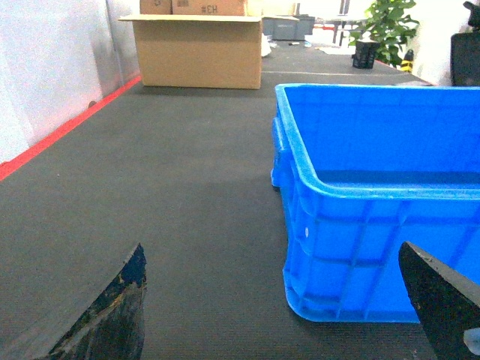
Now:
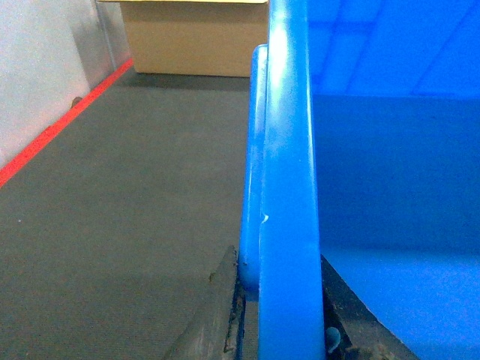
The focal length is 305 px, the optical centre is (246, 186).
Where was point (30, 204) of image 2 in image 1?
[66, 164]
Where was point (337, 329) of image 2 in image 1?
on the gripper
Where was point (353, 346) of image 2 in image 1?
on the gripper
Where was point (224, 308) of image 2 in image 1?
on the gripper
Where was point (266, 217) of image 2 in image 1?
moved
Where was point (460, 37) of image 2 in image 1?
out of view
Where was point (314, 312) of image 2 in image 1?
on the gripper
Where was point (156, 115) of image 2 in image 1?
[167, 110]
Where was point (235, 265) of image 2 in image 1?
on the gripper
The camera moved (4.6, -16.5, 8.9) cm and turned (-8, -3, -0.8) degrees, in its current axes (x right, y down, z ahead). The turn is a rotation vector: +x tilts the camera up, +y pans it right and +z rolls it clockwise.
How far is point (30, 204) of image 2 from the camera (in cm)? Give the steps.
Same point in image 1: (66, 164)
Lens distortion: small
Corrected for the turn = (66, 164) rotated by (8, 3, 0.8) degrees = (84, 119)
Parallax in y = 119 − 204 = -85 px
Pixels from centre = 119 − 186 = -67 px
Depth = (focal length × move down − pixels from centre × move ahead) / parallax = (305 × (-16.5) − (-67) × 8.9) / (-85) = (-5032.5 − (-596.3)) / (-85) = -4436.2 / (-85) = 52.2 cm
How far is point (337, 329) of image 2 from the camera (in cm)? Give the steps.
Same point in image 1: it moves with the camera, so can't triangulate
Depth by eye ≈ 6.7 cm
